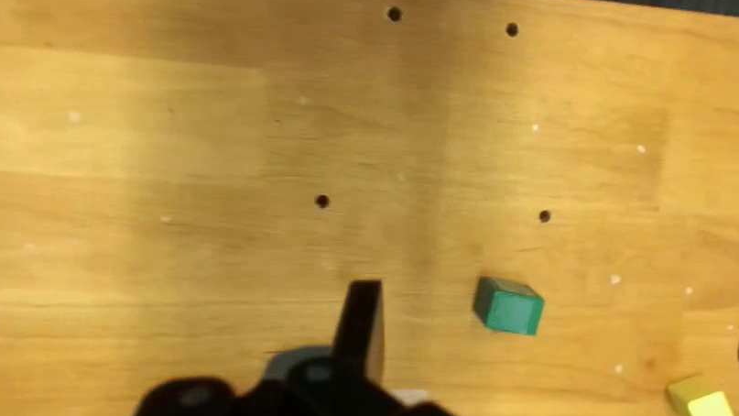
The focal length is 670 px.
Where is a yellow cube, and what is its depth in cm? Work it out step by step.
Pixel: (700, 401)
Opposite edges: (679, 412), (723, 393)
Span in pixels = √((723 - 679)² + (412 - 393)²) = 48 px
Physical span ≈ 3.8 cm
Depth = focal length · physical span / span in pixels = 670 · 3.8 / 48 = 53.0 cm
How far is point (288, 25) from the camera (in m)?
0.45
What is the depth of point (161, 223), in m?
0.45
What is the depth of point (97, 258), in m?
0.45
